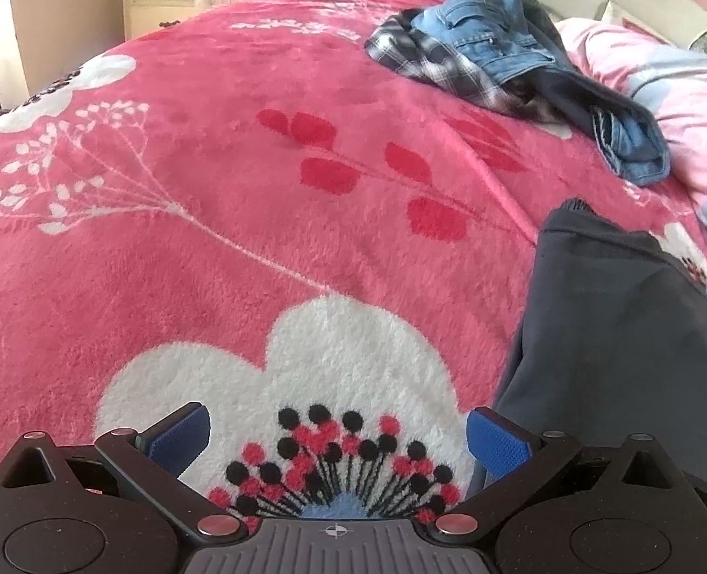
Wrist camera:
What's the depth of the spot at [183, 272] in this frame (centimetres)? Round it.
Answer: 21 centimeters.
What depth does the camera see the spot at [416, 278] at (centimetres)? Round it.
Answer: 25 centimeters.
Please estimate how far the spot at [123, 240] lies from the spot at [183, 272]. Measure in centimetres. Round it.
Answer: 5 centimeters.
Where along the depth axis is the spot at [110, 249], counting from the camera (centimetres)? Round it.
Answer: 21 centimeters.
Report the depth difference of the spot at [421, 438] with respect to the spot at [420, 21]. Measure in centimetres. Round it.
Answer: -31 centimeters.
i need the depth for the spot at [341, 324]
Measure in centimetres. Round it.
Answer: 21 centimeters.
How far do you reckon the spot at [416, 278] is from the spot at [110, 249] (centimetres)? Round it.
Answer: 19 centimeters.
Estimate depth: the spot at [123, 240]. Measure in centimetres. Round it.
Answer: 21 centimeters.
